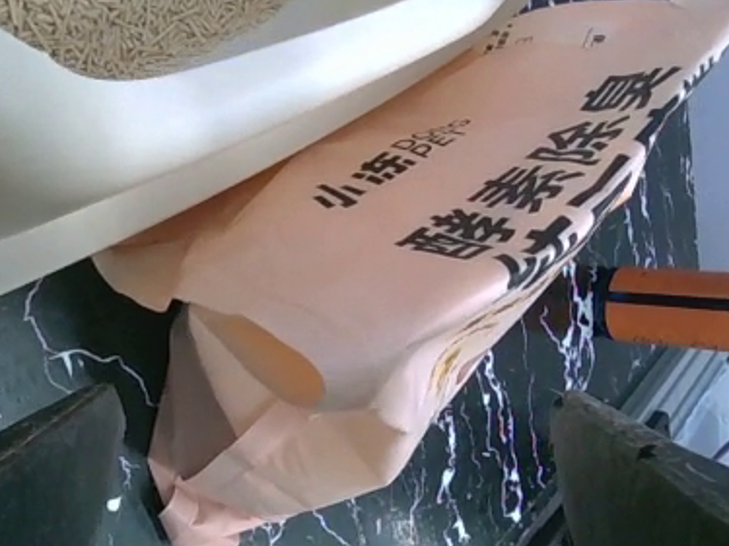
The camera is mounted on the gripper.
Going straight from the bag located at (x=453, y=239) to the spot at pixel (x=135, y=471) covers 17.1 centimetres.
From the lens, the bag located at (x=453, y=239) is about 17.5 centimetres away.
Of the spot at pixel (x=504, y=234) and the spot at pixel (x=613, y=100), the lower depth value goes to the spot at pixel (x=504, y=234).
In this photo, of the spot at pixel (x=135, y=471) and the spot at pixel (x=514, y=142), the one closer to the camera is the spot at pixel (x=514, y=142).
Relative to the camera, the spot at pixel (x=92, y=171) sits at a depth of 10.9 centimetres.
